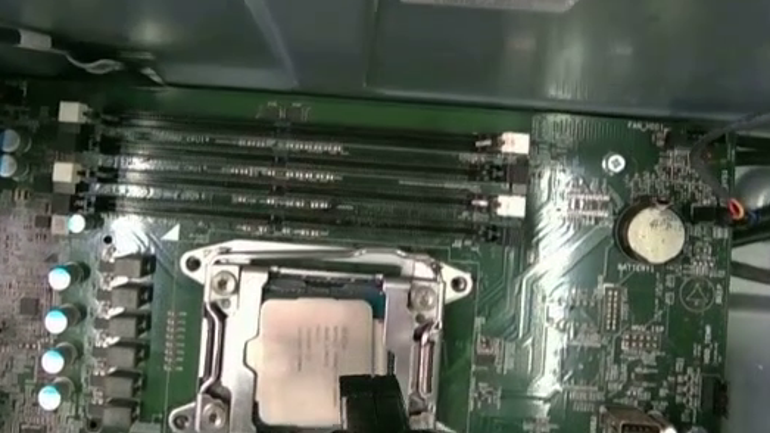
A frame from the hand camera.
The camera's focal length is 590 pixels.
How far off is the coin battery at (651,230) from the cpu at (308,360)?
Answer:
~126 millimetres
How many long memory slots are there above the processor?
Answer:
There are four memory slots.
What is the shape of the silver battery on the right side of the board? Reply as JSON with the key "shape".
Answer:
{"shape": "round"}
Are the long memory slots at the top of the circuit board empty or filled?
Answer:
Empty
Quick one: depth of the cpu at (308,360)?
Answer:
~198 millimetres
I'm curious how wide the coin battery at (651,230) is.
Answer:
~23 millimetres
